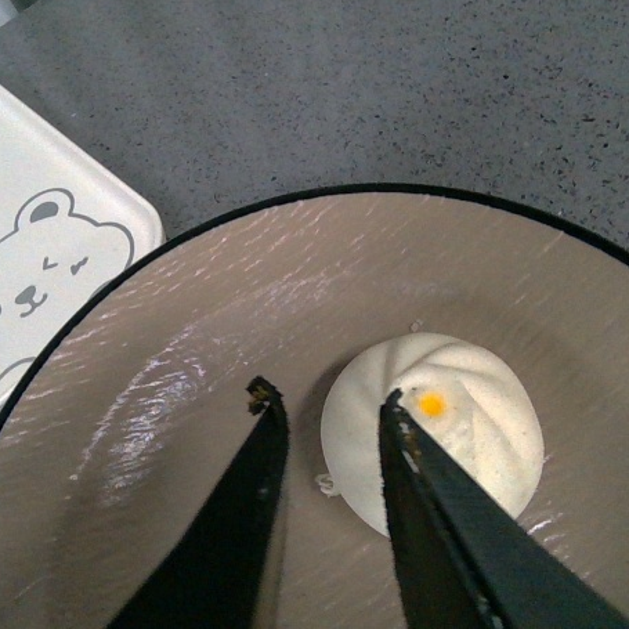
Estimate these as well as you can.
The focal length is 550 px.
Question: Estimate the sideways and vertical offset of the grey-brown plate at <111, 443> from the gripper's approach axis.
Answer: Aligning the claw with the grey-brown plate at <111, 443> in the end effector's frame takes 6.1 centimeters to the left and 5.8 centimeters down.

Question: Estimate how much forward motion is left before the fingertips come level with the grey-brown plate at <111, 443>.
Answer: Approx. 5.5 centimeters.

